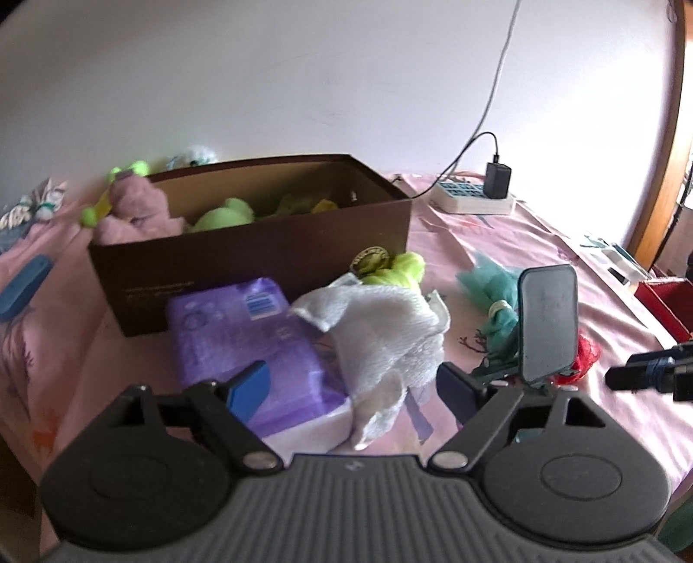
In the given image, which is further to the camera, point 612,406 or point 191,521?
point 612,406

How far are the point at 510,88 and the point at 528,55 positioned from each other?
127mm

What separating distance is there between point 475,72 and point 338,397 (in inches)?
31.63

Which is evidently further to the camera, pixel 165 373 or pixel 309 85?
pixel 309 85

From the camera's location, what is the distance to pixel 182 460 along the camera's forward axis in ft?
0.176

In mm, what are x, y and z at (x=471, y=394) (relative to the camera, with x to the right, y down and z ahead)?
(40, 37, 102)

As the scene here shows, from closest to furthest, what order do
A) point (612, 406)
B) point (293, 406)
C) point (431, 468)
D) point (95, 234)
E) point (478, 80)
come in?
1. point (431, 468)
2. point (293, 406)
3. point (95, 234)
4. point (612, 406)
5. point (478, 80)

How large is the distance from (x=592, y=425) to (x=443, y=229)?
1.544 ft

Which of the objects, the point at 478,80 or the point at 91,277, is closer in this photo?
the point at 91,277

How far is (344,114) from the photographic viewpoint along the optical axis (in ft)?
2.119

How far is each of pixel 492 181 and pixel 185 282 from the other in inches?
21.69

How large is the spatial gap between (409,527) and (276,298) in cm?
23.7

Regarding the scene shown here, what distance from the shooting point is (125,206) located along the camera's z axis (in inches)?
8.94

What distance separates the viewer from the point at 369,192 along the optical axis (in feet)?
1.350

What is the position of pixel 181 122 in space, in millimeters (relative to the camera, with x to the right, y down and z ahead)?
(-383, -359, 560)

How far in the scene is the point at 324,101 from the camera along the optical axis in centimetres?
61.8

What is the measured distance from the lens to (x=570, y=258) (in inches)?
18.99

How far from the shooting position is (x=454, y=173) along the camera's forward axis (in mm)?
786

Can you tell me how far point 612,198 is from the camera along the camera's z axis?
3.151 feet

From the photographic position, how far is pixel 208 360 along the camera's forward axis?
0.198m

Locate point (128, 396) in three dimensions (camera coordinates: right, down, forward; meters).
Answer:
(-0.070, 0.034, 0.077)

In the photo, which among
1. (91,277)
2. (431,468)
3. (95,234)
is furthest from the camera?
(91,277)
